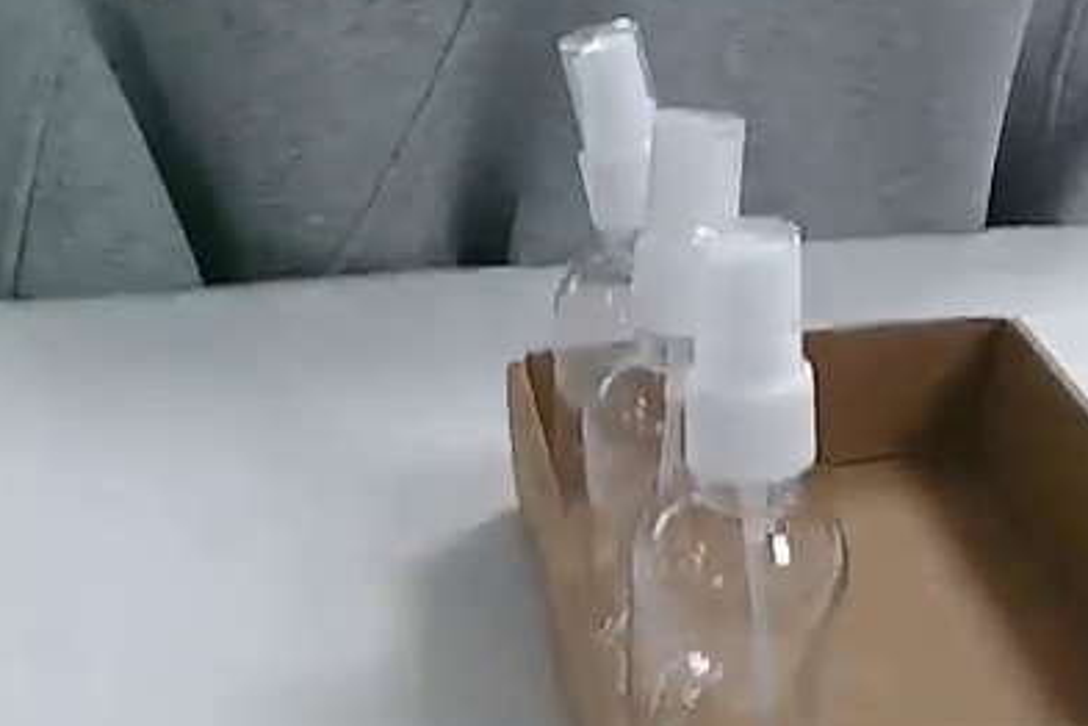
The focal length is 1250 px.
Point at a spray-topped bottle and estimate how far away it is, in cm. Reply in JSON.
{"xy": [604, 56], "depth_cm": 26.7}
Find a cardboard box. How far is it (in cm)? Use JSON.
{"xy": [1053, 671], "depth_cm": 33.6}
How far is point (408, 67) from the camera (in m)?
0.440
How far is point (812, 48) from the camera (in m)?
0.445
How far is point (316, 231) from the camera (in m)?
0.475
